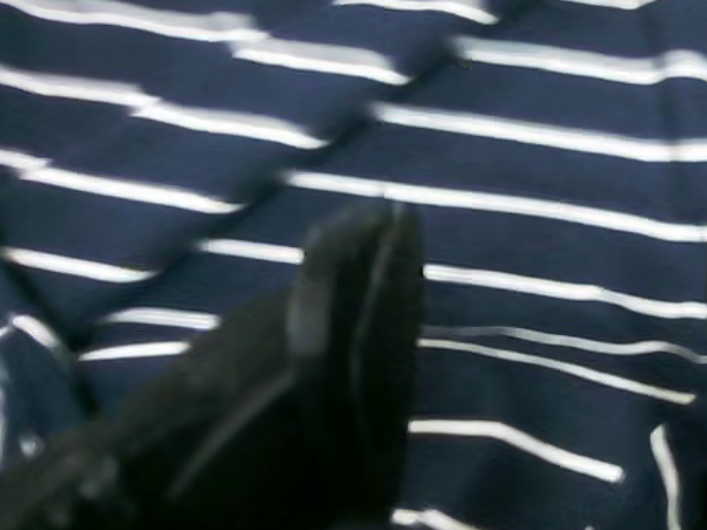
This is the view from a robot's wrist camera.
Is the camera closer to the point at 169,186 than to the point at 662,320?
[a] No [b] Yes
[a] No
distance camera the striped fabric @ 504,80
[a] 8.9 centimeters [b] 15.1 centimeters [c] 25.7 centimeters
[c] 25.7 centimeters
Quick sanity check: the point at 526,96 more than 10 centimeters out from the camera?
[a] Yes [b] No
[a] Yes
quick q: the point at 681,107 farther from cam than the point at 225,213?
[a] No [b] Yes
[a] No
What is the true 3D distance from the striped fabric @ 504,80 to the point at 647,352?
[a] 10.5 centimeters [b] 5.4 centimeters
[a] 10.5 centimeters
